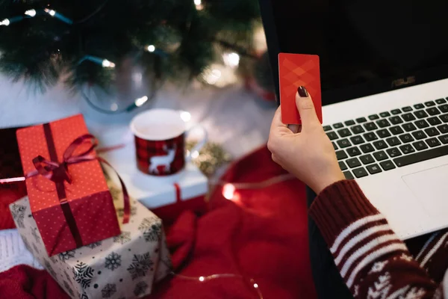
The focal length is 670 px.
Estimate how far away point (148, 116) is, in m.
1.147
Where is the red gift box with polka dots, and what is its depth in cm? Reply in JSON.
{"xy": [76, 192], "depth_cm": 91.5}
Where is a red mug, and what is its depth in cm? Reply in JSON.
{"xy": [163, 142], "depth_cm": 107.5}
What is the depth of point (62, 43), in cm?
103.3
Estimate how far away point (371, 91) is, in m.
0.981
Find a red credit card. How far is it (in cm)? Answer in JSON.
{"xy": [296, 78], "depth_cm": 83.7}
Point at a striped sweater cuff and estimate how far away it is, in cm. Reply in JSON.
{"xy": [340, 208], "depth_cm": 78.2}
